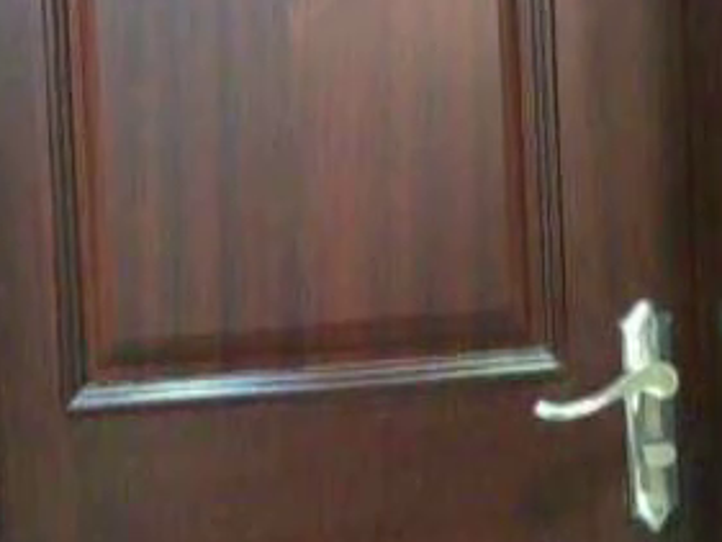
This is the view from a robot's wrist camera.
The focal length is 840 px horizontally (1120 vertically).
measured depth of the spot at <255, 14>: 29.3 inches.
range to the spot at <492, 122>: 28.5 inches.
sensor-to-spot at <19, 443> distance: 29.5 inches.
distance camera to the spot at <576, 32>: 28.2 inches.
the spot at <522, 317> distance from lens: 28.2 inches.
